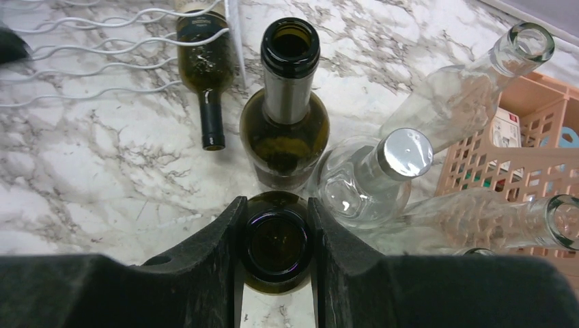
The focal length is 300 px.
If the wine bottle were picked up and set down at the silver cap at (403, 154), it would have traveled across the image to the right.
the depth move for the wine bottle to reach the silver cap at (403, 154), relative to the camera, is farther
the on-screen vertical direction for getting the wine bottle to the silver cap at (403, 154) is up
